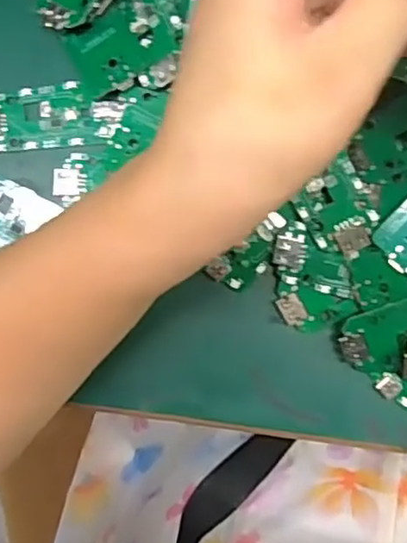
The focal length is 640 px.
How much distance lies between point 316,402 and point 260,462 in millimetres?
91

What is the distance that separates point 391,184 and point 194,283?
0.326ft

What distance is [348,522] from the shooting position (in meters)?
0.331

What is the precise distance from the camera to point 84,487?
0.489 m

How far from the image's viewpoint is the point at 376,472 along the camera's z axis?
355 millimetres

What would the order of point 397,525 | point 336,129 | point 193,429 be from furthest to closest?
point 193,429 > point 397,525 > point 336,129

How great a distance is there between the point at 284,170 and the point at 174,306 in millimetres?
148

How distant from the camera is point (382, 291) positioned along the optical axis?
11.24 inches

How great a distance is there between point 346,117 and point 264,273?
0.140m

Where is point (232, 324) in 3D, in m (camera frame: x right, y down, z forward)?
(0.013, 0.024, 0.303)

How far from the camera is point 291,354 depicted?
0.300 m

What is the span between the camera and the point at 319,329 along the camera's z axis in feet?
0.976

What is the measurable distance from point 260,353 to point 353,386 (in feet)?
0.142

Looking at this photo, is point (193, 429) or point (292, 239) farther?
point (193, 429)

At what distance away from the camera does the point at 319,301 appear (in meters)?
0.296

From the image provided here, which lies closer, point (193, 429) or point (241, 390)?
point (241, 390)

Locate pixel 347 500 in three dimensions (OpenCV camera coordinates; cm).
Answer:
(7.3, 11.6, 34.3)

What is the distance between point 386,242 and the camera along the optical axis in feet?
0.910

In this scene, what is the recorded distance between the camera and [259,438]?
15.01 inches

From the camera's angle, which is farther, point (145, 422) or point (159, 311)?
point (145, 422)

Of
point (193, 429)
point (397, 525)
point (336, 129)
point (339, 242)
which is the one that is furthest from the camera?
point (193, 429)

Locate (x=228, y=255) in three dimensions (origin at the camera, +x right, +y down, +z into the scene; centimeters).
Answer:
(1.1, -0.8, 29.6)
